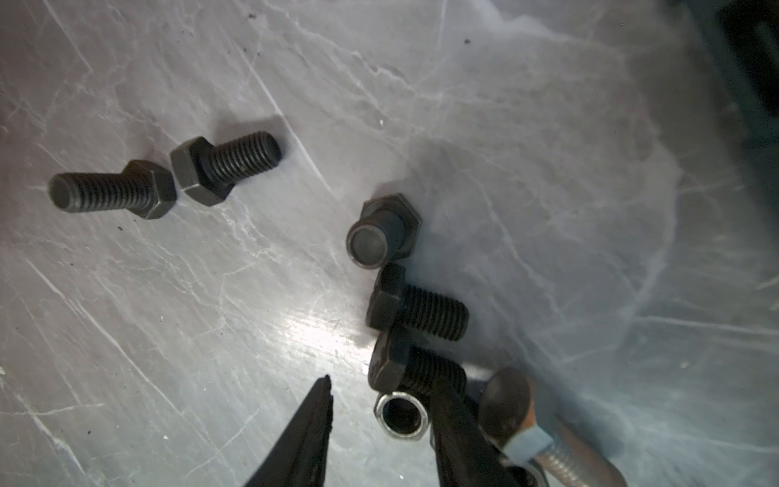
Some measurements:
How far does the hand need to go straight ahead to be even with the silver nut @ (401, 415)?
0.5 cm.
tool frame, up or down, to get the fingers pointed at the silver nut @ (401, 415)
Move the gripper down.
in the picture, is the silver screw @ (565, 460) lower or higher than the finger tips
The silver screw @ (565, 460) is lower in the picture.
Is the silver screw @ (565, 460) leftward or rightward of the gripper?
Going by the photo, right.
